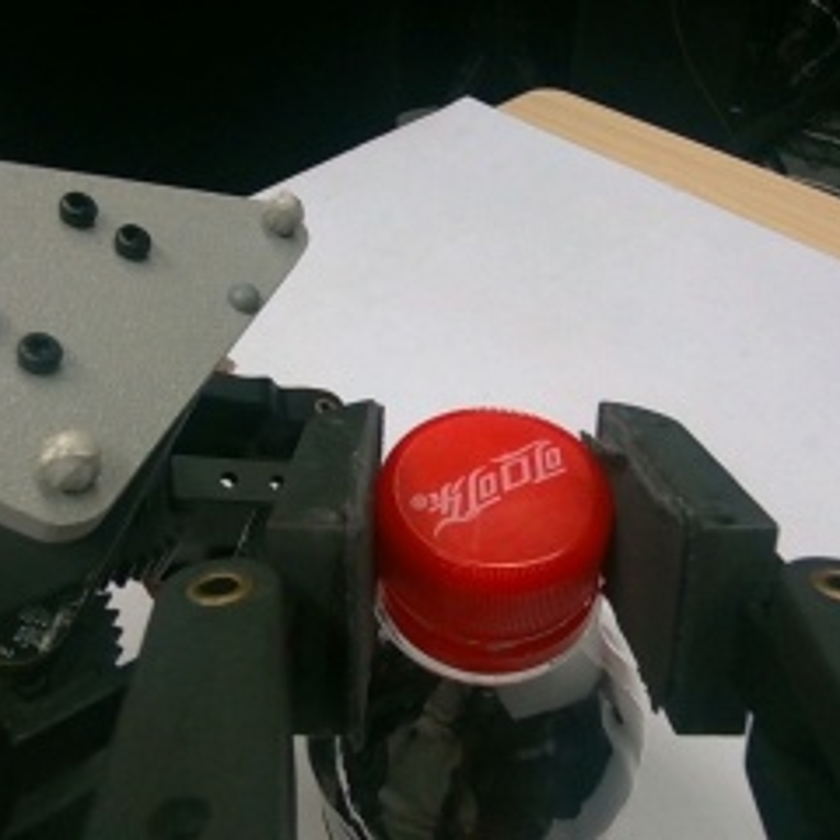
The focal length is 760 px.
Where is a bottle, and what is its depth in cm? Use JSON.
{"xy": [498, 754], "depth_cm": 11.5}
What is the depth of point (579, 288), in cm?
43.4
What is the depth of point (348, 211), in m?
0.496
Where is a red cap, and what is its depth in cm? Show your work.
Pixel: (491, 488)
Endpoints: (495, 411), (495, 673)
Span in the image = 673 - 411 = 262 px
Actual span: about 3.7 cm
Distance = focal length * actual span / span in the image = 760 * 3.7 / 262 = 10.7 cm
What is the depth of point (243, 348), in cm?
41.0
